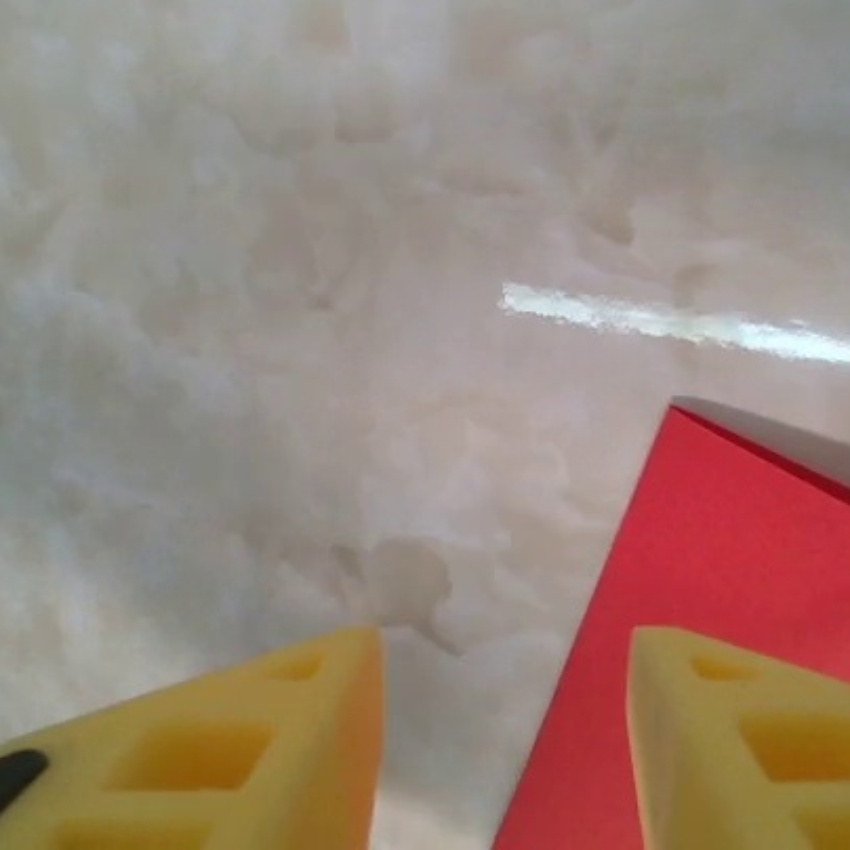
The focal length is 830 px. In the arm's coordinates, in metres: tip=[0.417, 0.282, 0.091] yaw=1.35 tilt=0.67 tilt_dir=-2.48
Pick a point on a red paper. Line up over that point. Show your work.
Red paper: pixel (735, 550)
Where the gripper would land: (726, 514)
Gap right in the image ≈ 0.003 m
Gap up in the image ≈ -0.007 m
Image right, in the arm's axes = (cos(yaw), sin(yaw)) = (cos(1.35), sin(1.35)) = (0.219, 0.976)
Image up, in the arm's axes = (-sin(yaw), cos(yaw)) = (-0.976, 0.219)
Move = gap right · image right + gap up · image up = 0.003 · (0.219, 0.976) + (-0.007) · (-0.976, 0.219) = (0.007, 0.001) m
New position = tip + move = (0.417, 0.282) + (0.007, 0.001) = (0.424, 0.283) m
Distance to move = √(0.007² + 0.001²) = 0.007 m
Lined up already (within 0.02 m)? 0.007 < 0.02, so yes
